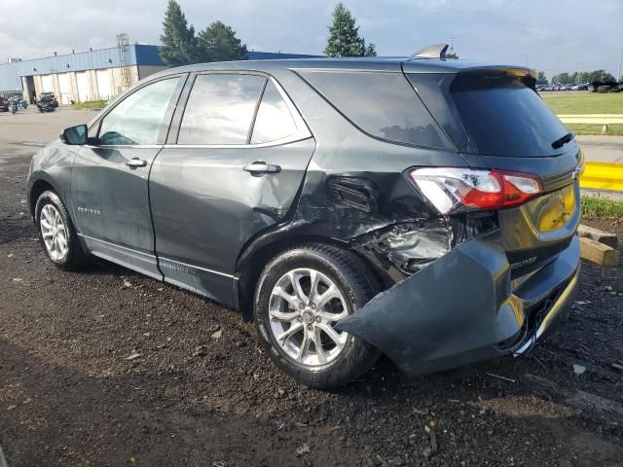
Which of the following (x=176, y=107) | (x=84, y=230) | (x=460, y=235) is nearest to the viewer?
(x=460, y=235)

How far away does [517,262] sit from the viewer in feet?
8.54

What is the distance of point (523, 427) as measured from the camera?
105 inches

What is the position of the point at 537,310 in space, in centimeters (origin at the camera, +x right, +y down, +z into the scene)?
(120, 41, 277)

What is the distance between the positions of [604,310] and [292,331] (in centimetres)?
255

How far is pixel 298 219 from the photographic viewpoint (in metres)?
2.92

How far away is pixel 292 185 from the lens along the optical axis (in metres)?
2.93

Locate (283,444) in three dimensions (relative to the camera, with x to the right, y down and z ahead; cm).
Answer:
(-14, 104, 258)

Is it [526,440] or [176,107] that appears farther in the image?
[176,107]

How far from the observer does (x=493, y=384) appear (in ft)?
10.0

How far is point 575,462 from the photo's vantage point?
2416 millimetres

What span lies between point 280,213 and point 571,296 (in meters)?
1.80

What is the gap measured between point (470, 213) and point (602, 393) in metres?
1.45

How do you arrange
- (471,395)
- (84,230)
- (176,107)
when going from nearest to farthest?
(471,395) → (176,107) → (84,230)

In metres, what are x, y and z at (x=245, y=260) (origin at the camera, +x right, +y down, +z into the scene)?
(-0.40, 0.16, 3.19)

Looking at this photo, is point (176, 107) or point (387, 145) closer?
point (387, 145)

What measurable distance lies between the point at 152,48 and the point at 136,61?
16.8 feet

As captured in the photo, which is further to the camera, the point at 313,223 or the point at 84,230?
the point at 84,230

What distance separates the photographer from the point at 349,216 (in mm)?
2738

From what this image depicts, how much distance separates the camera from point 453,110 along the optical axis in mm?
2596

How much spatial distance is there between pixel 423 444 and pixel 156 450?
51.0 inches

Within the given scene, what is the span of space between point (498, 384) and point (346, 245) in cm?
125

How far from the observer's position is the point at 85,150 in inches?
173
